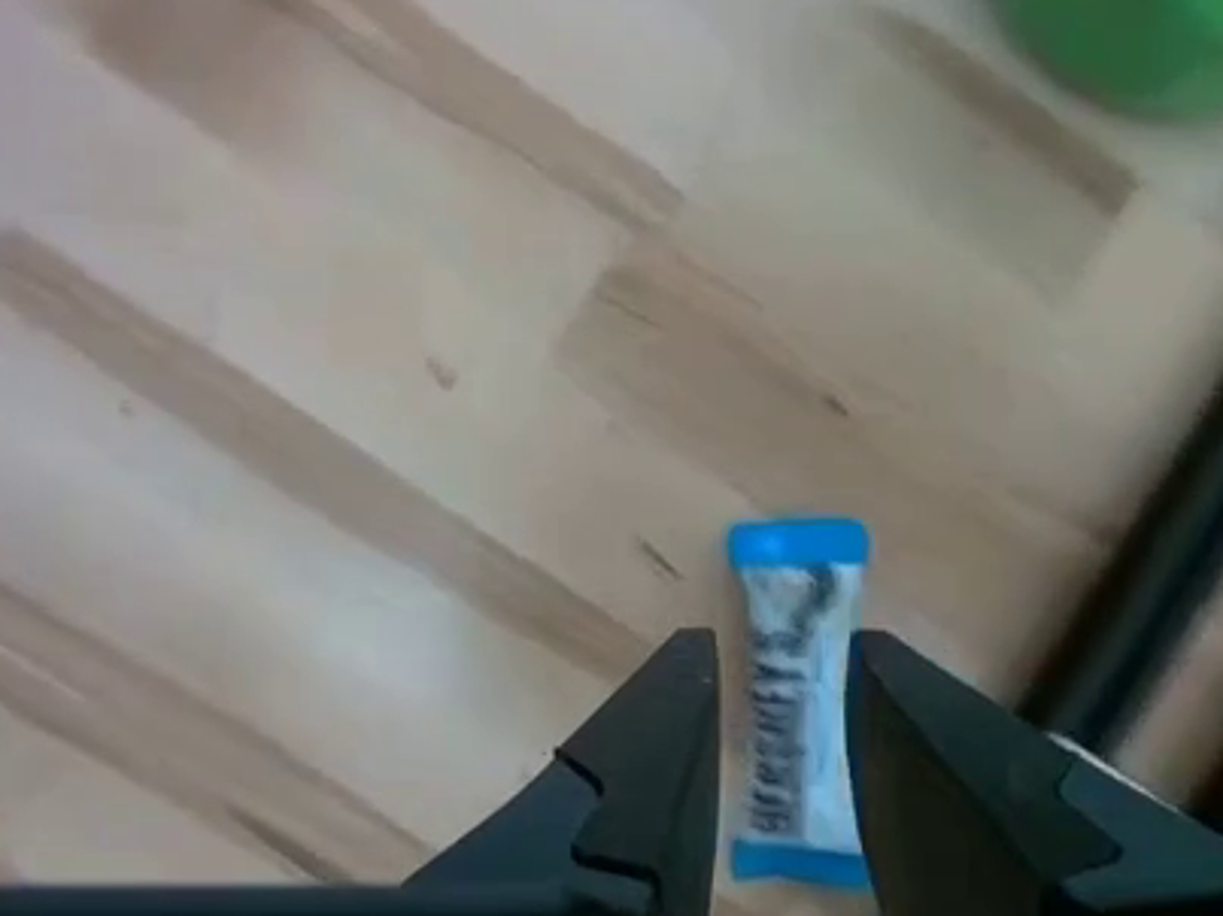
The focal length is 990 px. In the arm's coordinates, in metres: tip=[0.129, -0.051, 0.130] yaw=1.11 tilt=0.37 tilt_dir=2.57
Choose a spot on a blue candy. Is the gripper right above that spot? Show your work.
Blue candy: pixel (793, 702)
Going straight down, the gripper lands at: (732, 593)
Offset right in the picture ≈ 0.015 m
Offset up in the picture ≈ -0.025 m
Picture right, in the arm's axes = (cos(yaw), sin(yaw)) = (cos(1.11), sin(1.11)) = (0.445, 0.896)
Picture up, in the arm's axes = (-sin(yaw), cos(yaw)) = (-0.896, 0.445)
Move = offset right · picture right + offset up · picture up = 0.015 · (0.445, 0.896) + (-0.025) · (-0.896, 0.445) = (0.029, 0.002) m
New position = tip + move = (0.129, -0.051) + (0.029, 0.002) = (0.158, -0.049) m
Distance to move = √(0.029² + 0.002²) = 0.029 m
Lined up (within 0.02 m)? 0.029 ≥ 0.02, so no
